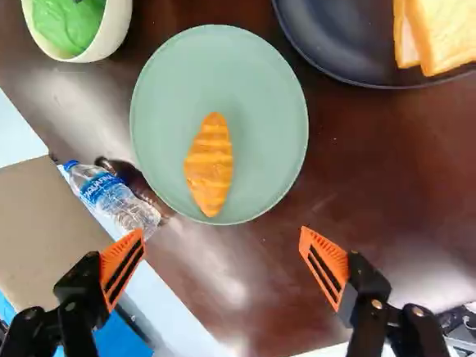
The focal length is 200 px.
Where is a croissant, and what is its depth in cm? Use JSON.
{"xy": [210, 164], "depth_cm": 24.7}
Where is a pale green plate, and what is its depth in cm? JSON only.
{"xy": [271, 128], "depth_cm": 24.5}
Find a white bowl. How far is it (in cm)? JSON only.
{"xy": [120, 23], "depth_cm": 24.7}
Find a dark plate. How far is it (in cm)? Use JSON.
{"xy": [329, 56], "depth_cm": 19.9}
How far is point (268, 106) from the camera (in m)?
0.24
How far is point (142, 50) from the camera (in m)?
0.28
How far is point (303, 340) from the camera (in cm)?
32.6
